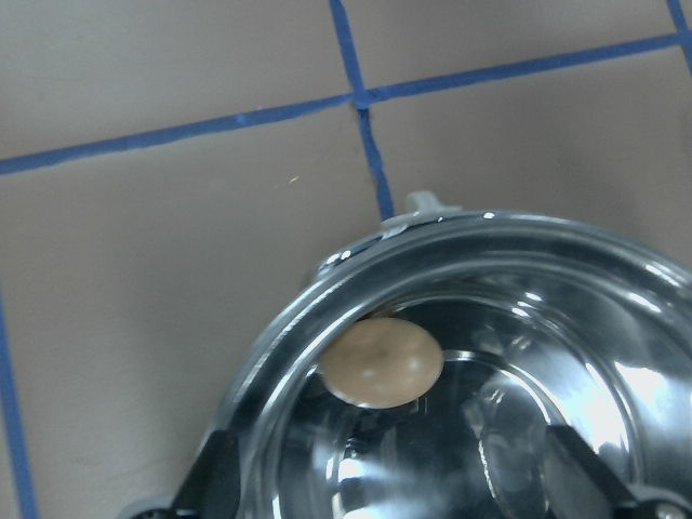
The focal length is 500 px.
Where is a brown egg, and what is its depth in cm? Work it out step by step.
Pixel: (385, 361)
Opposite edges: (346, 400), (419, 327)
Span in the image = √((419 − 346)² + (400 − 327)²) = 103 px
Real span ≈ 5.4 cm
Depth = focal length × real span ÷ span in the image = 500 × 5.4 ÷ 103 = 26.2 cm
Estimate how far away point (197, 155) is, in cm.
33.9
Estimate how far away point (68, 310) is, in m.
0.32
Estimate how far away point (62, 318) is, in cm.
32.0
